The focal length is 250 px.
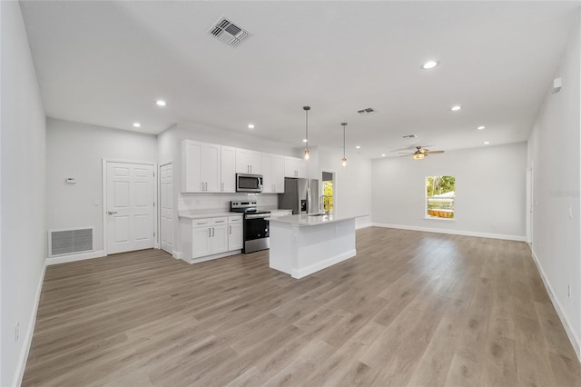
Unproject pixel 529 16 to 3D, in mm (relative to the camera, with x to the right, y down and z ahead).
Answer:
(1968, -1453, 2053)

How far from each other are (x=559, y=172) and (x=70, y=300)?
6010 mm

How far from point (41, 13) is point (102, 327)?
286 cm

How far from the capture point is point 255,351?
7.07 ft

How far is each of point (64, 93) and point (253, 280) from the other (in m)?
3.86

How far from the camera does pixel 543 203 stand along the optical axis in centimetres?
375

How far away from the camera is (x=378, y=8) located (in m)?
1.94

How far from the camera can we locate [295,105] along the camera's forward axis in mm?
4047

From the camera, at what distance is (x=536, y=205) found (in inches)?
180

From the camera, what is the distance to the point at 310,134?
6.00 metres

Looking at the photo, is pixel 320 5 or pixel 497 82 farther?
pixel 497 82

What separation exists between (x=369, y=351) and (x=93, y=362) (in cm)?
228

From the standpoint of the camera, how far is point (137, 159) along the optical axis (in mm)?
5773

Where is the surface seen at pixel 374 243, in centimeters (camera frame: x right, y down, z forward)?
(222, 131, 661)

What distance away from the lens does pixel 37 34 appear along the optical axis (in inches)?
88.9

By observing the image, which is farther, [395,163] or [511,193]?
[395,163]

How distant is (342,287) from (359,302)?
1.53 ft

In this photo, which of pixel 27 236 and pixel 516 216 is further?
pixel 516 216

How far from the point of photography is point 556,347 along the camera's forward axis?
2215 mm

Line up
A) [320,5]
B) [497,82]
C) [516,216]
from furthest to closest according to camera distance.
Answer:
[516,216] → [497,82] → [320,5]

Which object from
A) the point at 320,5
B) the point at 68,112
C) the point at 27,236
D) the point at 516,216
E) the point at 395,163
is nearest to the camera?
the point at 320,5

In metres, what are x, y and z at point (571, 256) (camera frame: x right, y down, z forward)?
(2.67, 0.60, 2.37)

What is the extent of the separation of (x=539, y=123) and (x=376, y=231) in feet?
17.1
